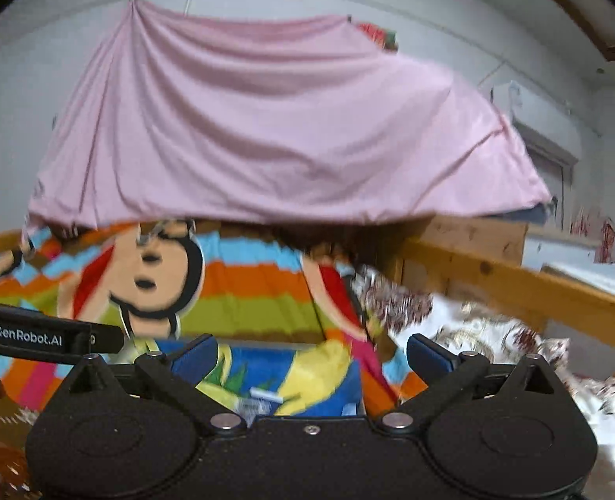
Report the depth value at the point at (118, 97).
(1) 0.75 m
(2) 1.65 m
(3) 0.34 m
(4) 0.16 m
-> 1
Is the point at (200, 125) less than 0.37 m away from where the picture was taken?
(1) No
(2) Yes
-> 1
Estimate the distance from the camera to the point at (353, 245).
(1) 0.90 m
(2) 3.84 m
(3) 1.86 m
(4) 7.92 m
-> 1
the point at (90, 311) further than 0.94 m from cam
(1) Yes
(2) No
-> 2
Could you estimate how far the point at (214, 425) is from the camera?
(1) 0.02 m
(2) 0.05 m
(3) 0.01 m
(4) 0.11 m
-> 2
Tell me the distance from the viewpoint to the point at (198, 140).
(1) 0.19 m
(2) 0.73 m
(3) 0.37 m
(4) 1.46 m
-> 2
